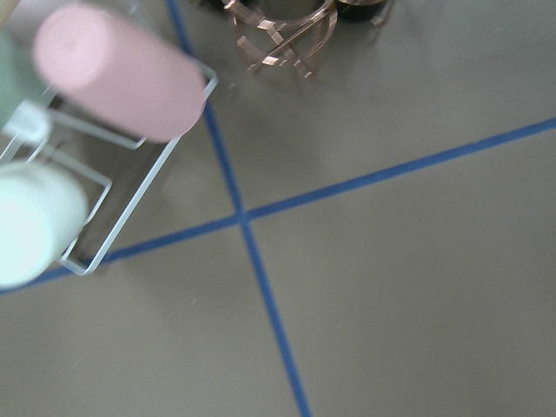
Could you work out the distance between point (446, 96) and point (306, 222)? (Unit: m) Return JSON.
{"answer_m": 0.180}

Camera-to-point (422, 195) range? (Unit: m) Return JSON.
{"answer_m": 0.381}

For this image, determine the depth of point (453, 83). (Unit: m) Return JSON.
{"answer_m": 0.387}

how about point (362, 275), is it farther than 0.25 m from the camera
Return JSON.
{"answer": true}

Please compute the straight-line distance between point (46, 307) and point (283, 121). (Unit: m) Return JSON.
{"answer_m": 0.286}

